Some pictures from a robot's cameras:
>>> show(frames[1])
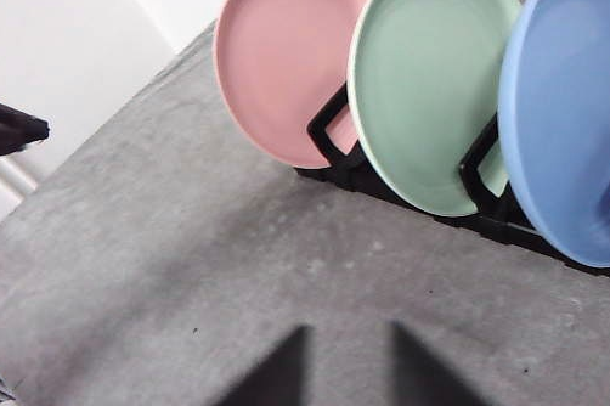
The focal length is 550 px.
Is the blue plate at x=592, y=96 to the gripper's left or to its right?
Right.

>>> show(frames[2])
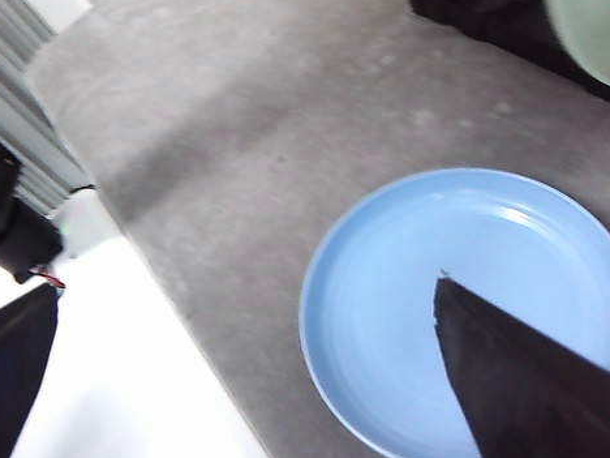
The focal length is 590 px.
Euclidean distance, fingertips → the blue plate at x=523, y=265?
306 millimetres.

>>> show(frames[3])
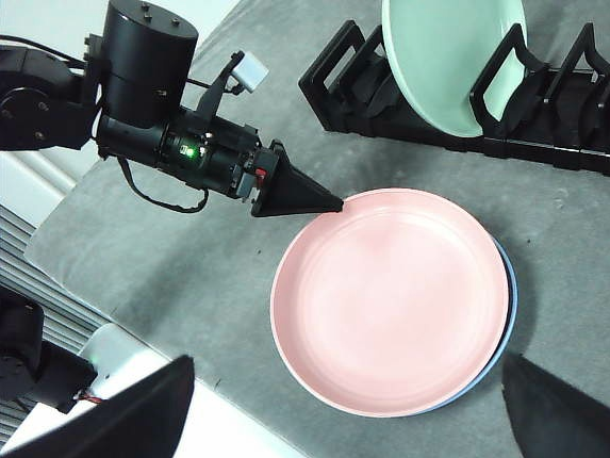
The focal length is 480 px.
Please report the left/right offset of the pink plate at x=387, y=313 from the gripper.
Right 36 millimetres.

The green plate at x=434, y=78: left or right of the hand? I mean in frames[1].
Right.

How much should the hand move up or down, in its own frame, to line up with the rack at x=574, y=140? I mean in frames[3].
Up 10 millimetres.

